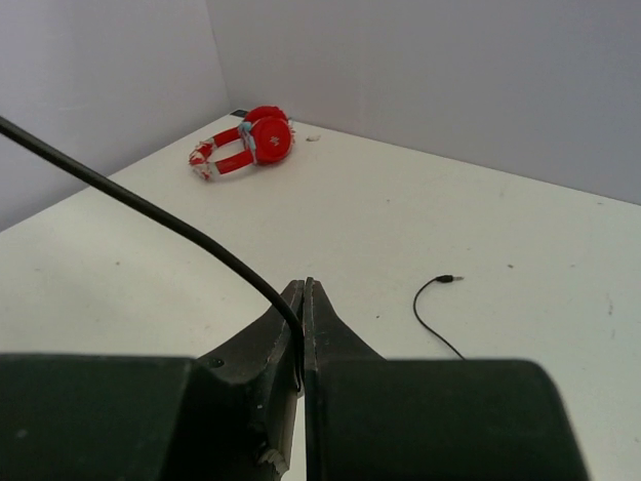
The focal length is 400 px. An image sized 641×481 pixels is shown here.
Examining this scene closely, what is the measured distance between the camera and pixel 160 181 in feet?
2.426

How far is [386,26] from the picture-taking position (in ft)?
2.139

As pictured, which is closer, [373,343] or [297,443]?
[297,443]

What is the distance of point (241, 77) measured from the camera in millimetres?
918

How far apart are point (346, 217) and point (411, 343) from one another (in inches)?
9.26

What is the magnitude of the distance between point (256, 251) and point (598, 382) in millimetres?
415

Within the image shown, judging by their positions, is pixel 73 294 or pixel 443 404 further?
pixel 73 294

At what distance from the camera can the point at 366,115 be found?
0.770 m

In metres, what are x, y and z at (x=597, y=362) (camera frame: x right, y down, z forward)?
(0.271, 0.120, 0.386)

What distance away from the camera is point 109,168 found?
0.800m

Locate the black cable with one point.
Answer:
(148, 208)

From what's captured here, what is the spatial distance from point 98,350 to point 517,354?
455 millimetres

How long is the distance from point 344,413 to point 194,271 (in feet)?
1.765

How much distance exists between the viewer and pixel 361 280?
19.73 inches

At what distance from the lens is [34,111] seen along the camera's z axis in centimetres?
66.6

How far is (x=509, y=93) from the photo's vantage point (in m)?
0.596

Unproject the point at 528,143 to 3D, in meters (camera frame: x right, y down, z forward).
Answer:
(0.322, -0.150, 0.617)

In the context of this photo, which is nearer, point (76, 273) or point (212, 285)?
point (212, 285)
